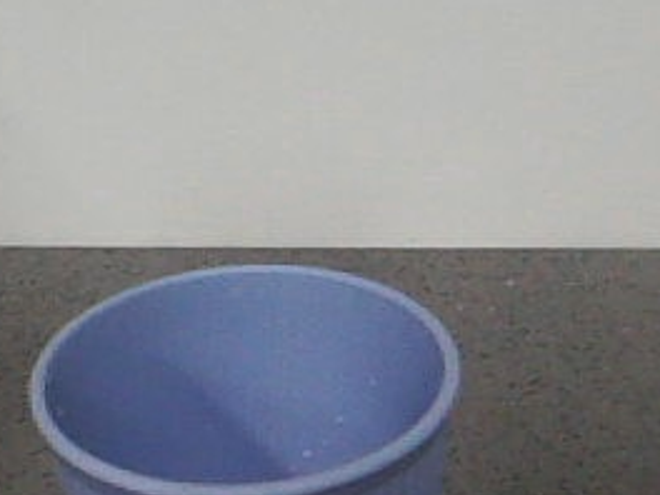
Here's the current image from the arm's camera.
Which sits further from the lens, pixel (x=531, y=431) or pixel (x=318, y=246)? Pixel (x=318, y=246).
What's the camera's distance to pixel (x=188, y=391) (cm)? About 26.8 centimeters.
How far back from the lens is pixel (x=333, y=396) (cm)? About 27.0 centimeters.
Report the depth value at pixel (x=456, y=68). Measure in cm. About 48.4 centimeters.
